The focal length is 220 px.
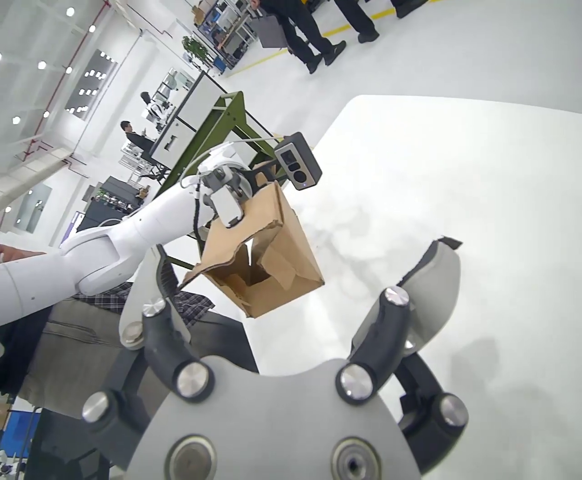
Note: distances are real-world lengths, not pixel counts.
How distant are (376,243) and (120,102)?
6048 mm

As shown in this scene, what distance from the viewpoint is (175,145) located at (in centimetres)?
128.1

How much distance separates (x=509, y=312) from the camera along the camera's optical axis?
0.670ft

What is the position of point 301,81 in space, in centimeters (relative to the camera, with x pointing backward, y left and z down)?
(-219.4, -14.5, -149.3)

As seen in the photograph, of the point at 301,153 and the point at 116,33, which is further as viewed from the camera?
the point at 116,33

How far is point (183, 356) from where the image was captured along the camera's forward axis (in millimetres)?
63

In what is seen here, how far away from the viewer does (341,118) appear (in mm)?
533

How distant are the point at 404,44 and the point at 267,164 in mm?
1781

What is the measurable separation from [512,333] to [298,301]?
0.30m

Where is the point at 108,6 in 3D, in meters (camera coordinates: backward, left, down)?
(-3.743, 3.554, -4.357)

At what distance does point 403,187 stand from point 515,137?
153 millimetres

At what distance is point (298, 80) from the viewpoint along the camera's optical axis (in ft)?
7.37

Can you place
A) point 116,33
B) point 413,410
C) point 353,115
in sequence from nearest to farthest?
point 413,410 → point 353,115 → point 116,33

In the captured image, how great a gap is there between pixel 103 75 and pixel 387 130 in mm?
6247

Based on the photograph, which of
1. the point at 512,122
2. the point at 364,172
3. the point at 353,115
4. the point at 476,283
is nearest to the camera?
the point at 476,283

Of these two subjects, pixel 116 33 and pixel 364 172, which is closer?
pixel 364 172

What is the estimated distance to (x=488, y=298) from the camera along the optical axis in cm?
22.2

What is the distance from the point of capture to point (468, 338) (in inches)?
8.67

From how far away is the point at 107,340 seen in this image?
0.51 m

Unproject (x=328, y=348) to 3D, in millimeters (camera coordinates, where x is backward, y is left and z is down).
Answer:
(-330, -64, 190)

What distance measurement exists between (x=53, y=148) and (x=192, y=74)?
131.18 inches

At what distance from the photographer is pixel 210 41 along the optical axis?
3748 mm

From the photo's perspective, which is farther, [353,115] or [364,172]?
[353,115]
